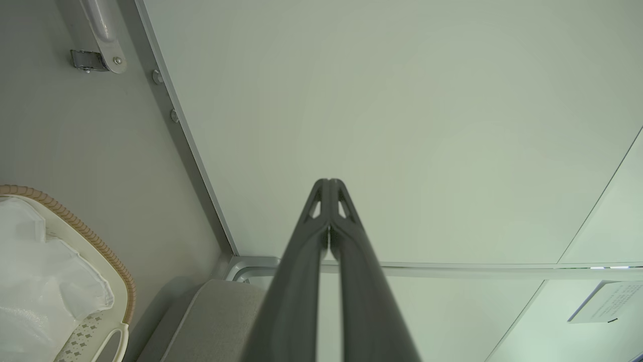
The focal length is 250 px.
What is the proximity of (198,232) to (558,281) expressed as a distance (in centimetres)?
119.1

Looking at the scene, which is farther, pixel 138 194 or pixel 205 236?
pixel 205 236

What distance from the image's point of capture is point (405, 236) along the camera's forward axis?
2.533 feet

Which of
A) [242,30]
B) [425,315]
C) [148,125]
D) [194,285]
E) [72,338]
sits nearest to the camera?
[72,338]

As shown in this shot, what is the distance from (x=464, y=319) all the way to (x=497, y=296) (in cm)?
17.4

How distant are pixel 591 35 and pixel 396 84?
36.5cm

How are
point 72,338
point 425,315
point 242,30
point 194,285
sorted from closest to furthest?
point 72,338 → point 242,30 → point 194,285 → point 425,315

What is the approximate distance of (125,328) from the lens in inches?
14.90

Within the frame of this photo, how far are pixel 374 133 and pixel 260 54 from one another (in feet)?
1.043

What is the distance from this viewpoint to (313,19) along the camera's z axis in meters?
0.489

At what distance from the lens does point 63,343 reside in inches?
13.52

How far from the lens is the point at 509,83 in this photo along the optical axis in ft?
1.621

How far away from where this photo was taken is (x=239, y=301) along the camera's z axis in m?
0.634

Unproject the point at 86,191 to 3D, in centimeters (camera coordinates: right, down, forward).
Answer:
(-45.9, 3.8, 45.7)

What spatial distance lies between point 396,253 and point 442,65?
584 mm

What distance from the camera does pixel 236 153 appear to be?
67.2 cm

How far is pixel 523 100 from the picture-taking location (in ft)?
1.666

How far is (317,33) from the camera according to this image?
50.2 centimetres

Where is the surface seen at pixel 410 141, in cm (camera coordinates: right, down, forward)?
(21.3, -7.4, 59.6)

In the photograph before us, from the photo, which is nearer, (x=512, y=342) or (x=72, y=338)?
(x=72, y=338)

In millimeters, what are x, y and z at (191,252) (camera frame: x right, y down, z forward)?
(-414, 252, 763)

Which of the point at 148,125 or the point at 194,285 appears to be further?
the point at 194,285

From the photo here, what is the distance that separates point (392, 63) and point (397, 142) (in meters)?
0.182
